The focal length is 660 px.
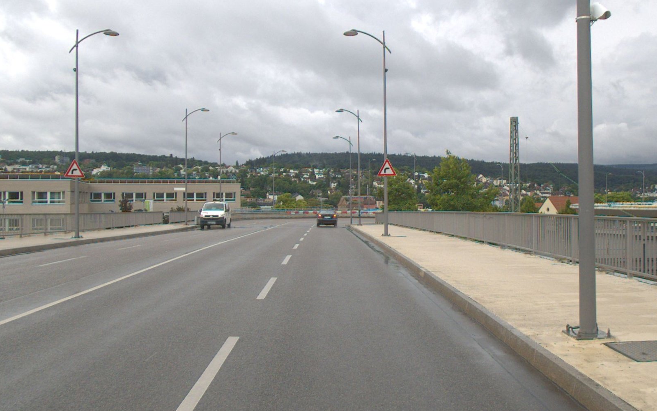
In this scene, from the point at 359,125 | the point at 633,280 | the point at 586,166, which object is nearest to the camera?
the point at 586,166

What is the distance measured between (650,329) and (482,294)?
290 cm

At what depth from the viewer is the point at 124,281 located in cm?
1243

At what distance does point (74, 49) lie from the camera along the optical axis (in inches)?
1131

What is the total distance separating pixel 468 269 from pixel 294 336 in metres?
6.58

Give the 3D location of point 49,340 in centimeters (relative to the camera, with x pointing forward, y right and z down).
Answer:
(729, -303, 139)

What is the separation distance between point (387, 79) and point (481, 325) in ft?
71.9

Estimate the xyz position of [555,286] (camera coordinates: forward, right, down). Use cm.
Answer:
(1023, 352, 119)

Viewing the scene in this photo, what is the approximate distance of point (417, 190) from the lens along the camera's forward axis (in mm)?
63180

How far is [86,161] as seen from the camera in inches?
1140

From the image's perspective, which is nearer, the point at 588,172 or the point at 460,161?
the point at 588,172

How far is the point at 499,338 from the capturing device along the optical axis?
7.57 meters

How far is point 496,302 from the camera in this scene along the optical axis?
29.2 feet

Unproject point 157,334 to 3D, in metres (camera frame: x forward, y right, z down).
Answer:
(7.58, -1.94, 1.39)

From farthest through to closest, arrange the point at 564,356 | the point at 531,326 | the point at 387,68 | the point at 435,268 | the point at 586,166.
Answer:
1. the point at 387,68
2. the point at 435,268
3. the point at 531,326
4. the point at 586,166
5. the point at 564,356

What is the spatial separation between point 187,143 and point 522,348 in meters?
46.9

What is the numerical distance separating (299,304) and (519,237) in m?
9.32

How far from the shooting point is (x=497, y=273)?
12.2 metres

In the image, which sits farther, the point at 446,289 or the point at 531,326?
the point at 446,289

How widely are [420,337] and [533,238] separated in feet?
31.6

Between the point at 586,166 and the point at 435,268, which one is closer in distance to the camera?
the point at 586,166

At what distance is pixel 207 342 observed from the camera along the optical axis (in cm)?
710

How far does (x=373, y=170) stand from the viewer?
28.9m
